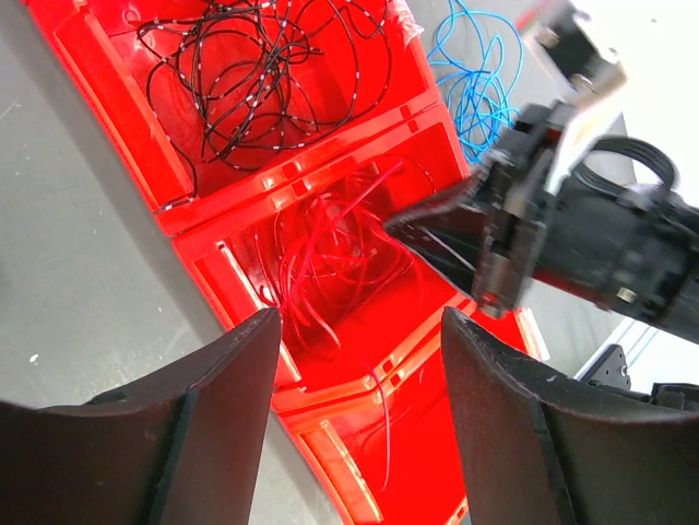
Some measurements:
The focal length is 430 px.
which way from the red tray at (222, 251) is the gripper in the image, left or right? Right
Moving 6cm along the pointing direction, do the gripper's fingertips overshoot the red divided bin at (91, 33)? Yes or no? No
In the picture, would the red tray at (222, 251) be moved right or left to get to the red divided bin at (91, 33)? Left
